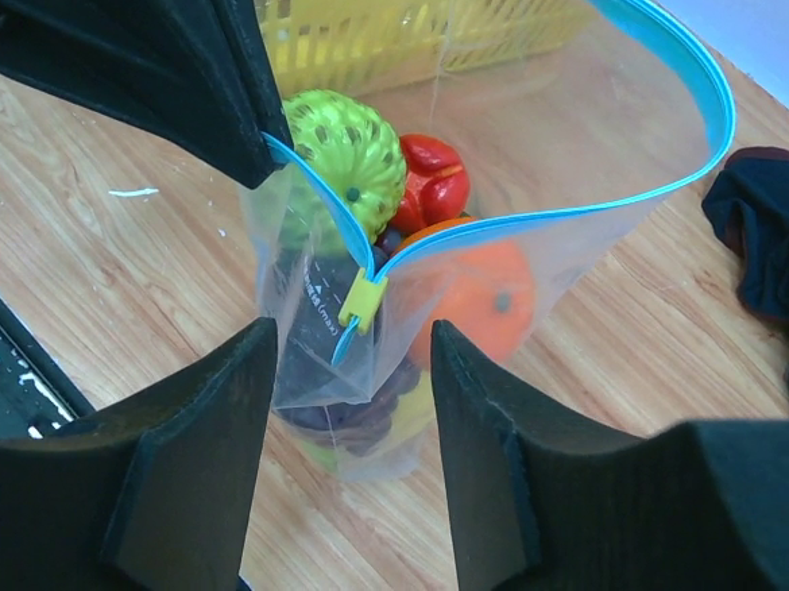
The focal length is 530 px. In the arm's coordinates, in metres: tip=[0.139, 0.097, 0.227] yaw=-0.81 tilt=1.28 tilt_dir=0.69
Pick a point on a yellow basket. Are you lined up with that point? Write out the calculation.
Yellow basket: pixel (347, 20)
Spot straight below the gripper: (351, 334)
Offset right in the image ≈ 0.013 m
Offset up in the image ≈ 0.246 m
Image right, in the arm's axes = (cos(yaw), sin(yaw)) = (cos(-0.81), sin(-0.81)) = (0.689, -0.724)
Image up, in the arm's axes = (-sin(yaw), cos(yaw)) = (0.724, 0.689)
Move = offset right × image right + offset up × image up = 0.013 × (0.689, -0.724) + 0.246 × (0.724, 0.689) = (0.187, 0.160) m
Target = tip + move = (0.139, 0.097) + (0.187, 0.160) = (0.326, 0.257) m
Length of the move = √(0.187² + 0.160²) = 0.246 m
Lined up (within 0.02 m)? 0.246 ≥ 0.02, so no
